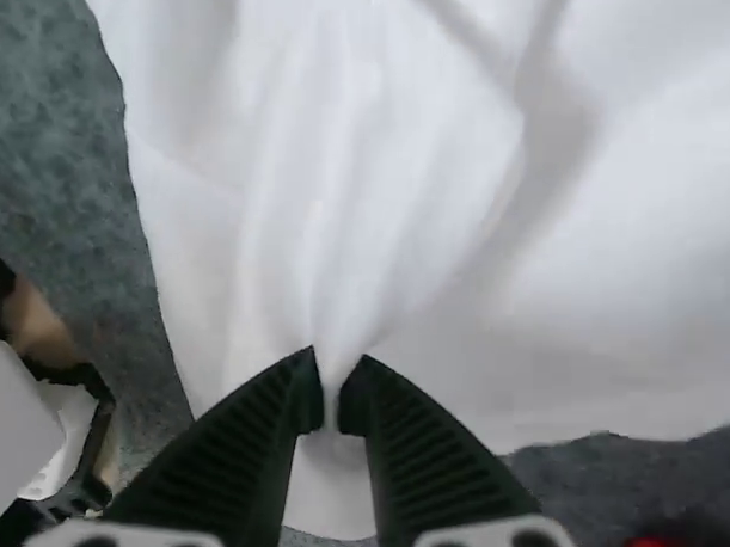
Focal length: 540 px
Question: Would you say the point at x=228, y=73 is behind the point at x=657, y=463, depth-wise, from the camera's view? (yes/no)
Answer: No.

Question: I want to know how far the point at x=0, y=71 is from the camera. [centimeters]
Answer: 14.8 cm.

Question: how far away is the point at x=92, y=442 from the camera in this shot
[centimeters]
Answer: 22.0 cm.

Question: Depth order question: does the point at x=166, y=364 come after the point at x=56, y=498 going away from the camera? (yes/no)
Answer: No.

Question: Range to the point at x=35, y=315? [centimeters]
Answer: 20.5 cm.

